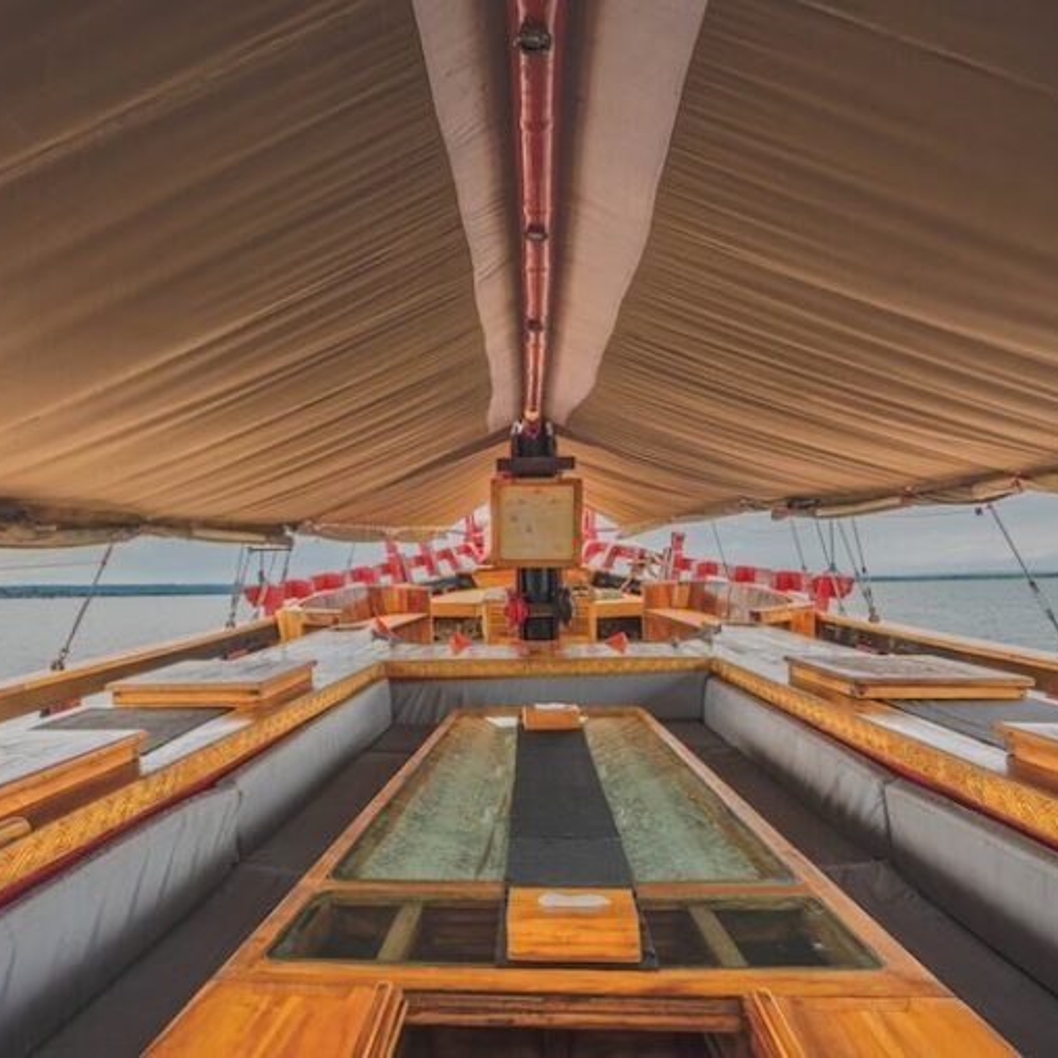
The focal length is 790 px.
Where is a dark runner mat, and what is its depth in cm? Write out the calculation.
Location: (562, 817)
Endpoints: (539, 732), (583, 888)
Span in the image = sqrt((583 - 539)^2 + (888 - 732)^2) = 162 px
True span ≈ 44.9 cm
Depth = focal length * true span / span in the image = 790 * 44.9 / 162 = 219.0 cm
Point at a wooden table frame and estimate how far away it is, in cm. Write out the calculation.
Location: (585, 982)
Endpoints: (267, 919), (946, 994)
Span in the image = sqrt((946 - 267)^2 + (994 - 919)^2) = 683 px
True span ≈ 129.4 cm
Depth = focal length * true span / span in the image = 790 * 129.4 / 683 = 149.7 cm
